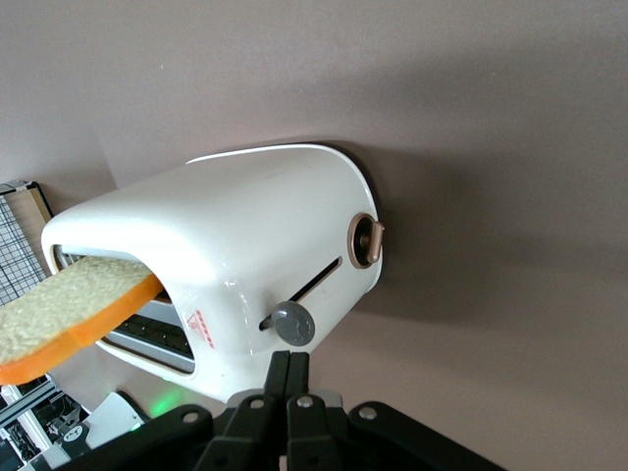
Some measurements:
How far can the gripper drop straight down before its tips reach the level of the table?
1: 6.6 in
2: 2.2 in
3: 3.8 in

1

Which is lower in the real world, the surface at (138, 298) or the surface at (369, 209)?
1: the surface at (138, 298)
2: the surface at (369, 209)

2

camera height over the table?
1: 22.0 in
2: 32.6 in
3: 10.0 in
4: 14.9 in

3

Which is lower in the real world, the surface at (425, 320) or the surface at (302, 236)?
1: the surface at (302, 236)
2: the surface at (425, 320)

2

